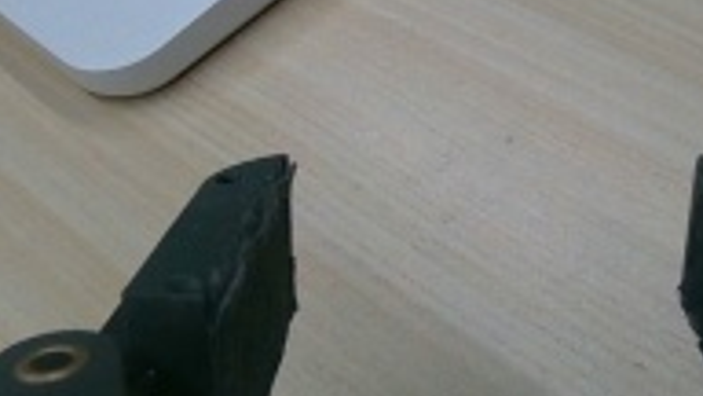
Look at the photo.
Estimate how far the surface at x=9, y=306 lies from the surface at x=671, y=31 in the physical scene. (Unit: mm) 147 mm
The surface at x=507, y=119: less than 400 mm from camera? Yes
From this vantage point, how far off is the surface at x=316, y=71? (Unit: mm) 179 mm
